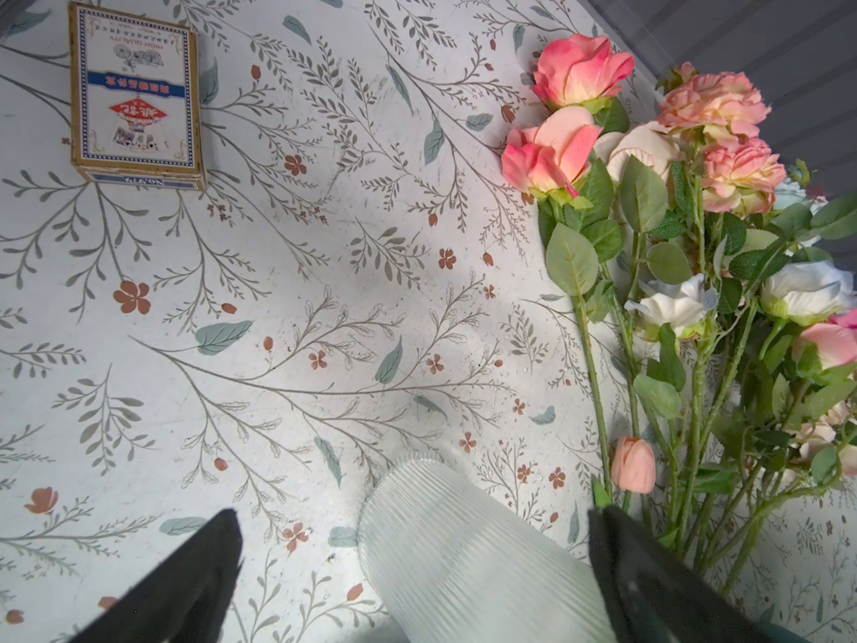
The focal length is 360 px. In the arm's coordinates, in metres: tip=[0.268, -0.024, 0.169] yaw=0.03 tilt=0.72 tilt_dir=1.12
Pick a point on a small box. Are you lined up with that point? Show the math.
Small box: at (132, 54)
Going straight down, the gripper lands at: (322, 444)
Error right in the picture ≈ -0.118 m
Error up in the picture ≈ 0.209 m
Picture right, in the arm's axes = (cos(yaw), sin(yaw)) = (cos(0.03), sin(0.03)) = (1.000, 0.030)
Picture up, in the arm's axes = (-sin(yaw), cos(yaw)) = (-0.030, 1.000)
Move = error right × picture right + error up × picture up = -0.118 × (1.000, 0.030) + 0.209 × (-0.030, 1.000) = (-0.124, 0.205) m
Target = tip + move = (0.268, -0.024) + (-0.124, 0.205) = (0.144, 0.181) m
Length of the move = √((-0.124)² + 0.205²) = 0.240 m
Lined up (within 0.02 m)? 0.240 ≥ 0.02, so no
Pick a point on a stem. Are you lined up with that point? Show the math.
Stem: at (578, 302)
Going straight down, the gripper lands at: (322, 444)
Error right in the picture ≈ 0.218 m
Error up in the picture ≈ 0.104 m
Picture right, in the arm's axes = (cos(yaw), sin(yaw)) = (cos(0.03), sin(0.03)) = (1.000, 0.030)
Picture up, in the arm's axes = (-sin(yaw), cos(yaw)) = (-0.030, 1.000)
Move = error right × picture right + error up × picture up = 0.218 × (1.000, 0.030) + 0.104 × (-0.030, 1.000) = (0.215, 0.111) m
Target = tip + move = (0.268, -0.024) + (0.215, 0.111) = (0.483, 0.087) m
Length of the move = √(0.215² + 0.111²) = 0.242 m
Lined up (within 0.02 m)? 0.242 ≥ 0.02, so no
